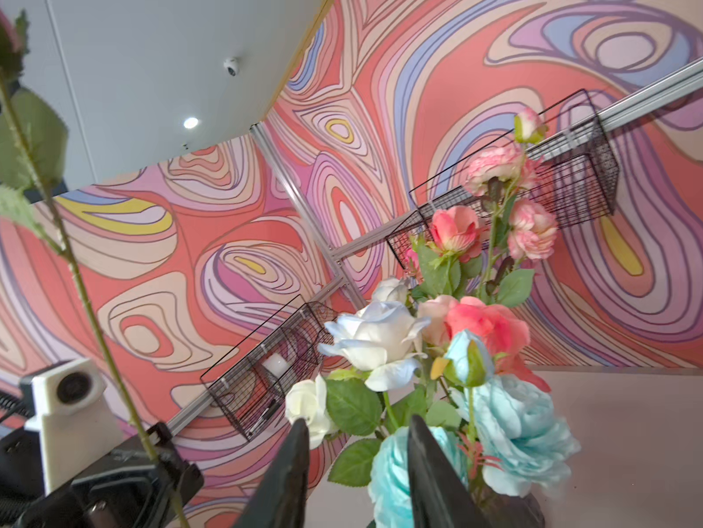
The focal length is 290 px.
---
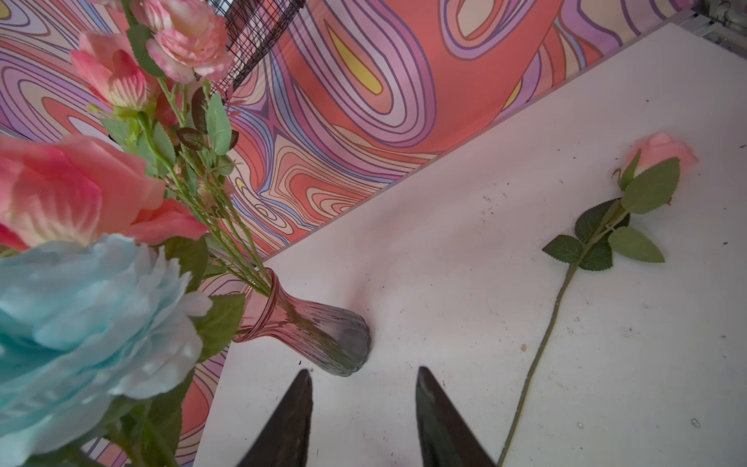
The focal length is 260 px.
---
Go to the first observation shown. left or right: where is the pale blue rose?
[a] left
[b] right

b

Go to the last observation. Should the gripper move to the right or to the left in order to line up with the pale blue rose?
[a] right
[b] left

b

